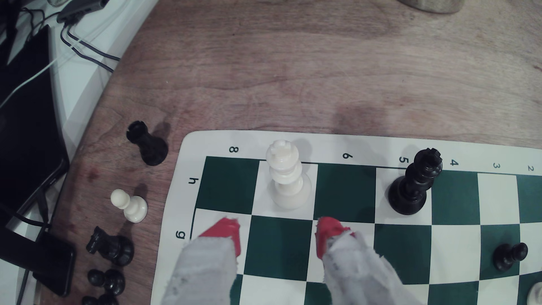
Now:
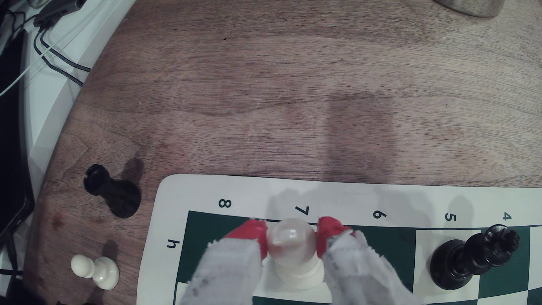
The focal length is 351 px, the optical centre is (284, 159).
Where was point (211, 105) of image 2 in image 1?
[223, 82]
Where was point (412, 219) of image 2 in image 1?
[372, 160]
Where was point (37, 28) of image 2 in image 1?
[61, 24]
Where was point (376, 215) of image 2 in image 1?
[345, 156]
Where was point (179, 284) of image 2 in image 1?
[197, 210]
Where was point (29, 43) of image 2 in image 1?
[54, 37]
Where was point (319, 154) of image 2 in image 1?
[303, 114]
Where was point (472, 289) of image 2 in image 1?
[426, 216]
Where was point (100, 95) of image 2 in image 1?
[131, 77]
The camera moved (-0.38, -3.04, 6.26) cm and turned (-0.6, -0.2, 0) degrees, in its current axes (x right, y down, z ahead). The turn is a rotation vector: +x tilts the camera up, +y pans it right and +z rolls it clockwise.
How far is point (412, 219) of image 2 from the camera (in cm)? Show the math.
Match in image 1: (372, 160)
Lens distortion: too large to triangulate
Depth: about 15.4 cm
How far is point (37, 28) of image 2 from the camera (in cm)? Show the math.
Match in image 1: (61, 24)
Lens distortion: too large to triangulate
Depth: about 29.9 cm
